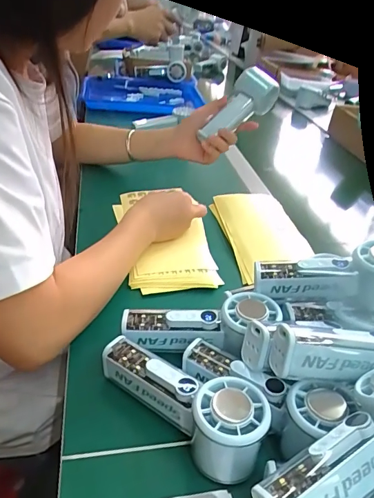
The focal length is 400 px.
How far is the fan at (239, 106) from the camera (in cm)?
68.1
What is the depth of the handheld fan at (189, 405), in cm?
33.3
